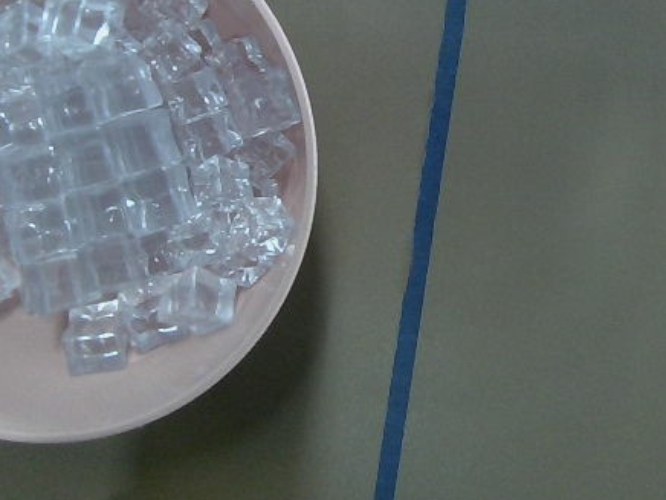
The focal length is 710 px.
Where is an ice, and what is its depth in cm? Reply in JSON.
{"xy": [96, 335], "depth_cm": 30.3}
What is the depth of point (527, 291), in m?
0.348
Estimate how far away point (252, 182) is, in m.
0.304
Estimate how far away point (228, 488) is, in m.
0.353
